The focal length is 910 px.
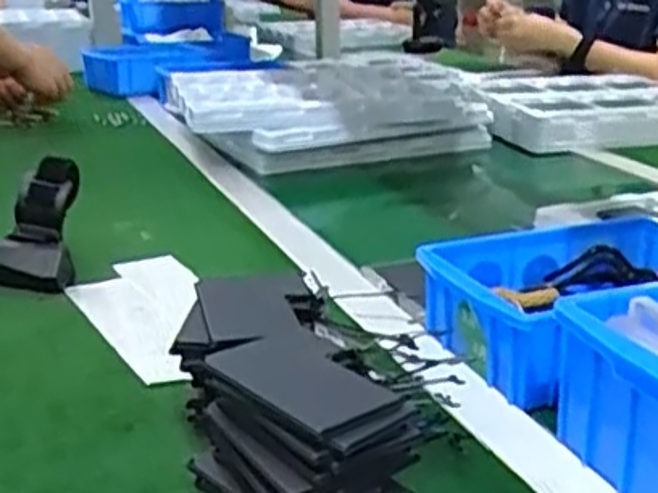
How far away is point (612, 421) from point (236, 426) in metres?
0.185

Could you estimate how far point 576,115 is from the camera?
116.6cm

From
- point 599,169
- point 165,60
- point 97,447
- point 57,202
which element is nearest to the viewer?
point 97,447

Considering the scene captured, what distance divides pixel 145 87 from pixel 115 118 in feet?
0.408

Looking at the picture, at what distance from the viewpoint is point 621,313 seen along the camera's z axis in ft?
1.523

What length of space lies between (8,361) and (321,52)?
1.519 metres

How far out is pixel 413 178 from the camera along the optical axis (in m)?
1.144

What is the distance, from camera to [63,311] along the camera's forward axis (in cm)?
67.4

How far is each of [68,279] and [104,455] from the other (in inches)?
10.22

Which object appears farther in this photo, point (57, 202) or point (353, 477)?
point (57, 202)

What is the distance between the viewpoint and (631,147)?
117.0cm

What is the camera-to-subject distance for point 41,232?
708 millimetres

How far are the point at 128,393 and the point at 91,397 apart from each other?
0.026 m

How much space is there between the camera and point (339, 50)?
2045mm

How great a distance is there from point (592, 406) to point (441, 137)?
717 millimetres

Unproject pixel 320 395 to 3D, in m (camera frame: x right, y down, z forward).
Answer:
(-0.004, 0.071, 0.433)

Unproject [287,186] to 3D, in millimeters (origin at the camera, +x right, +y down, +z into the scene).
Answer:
(-48, -71, 1073)

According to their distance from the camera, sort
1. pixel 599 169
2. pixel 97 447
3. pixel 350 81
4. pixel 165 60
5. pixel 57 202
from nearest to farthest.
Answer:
pixel 97 447
pixel 57 202
pixel 599 169
pixel 350 81
pixel 165 60

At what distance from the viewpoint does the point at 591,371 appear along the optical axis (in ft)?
1.468

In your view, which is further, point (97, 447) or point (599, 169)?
point (599, 169)

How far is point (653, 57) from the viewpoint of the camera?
1.609 m

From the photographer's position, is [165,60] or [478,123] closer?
[478,123]

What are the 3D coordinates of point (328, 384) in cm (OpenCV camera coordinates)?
(0.0, 6.5, 43.1)
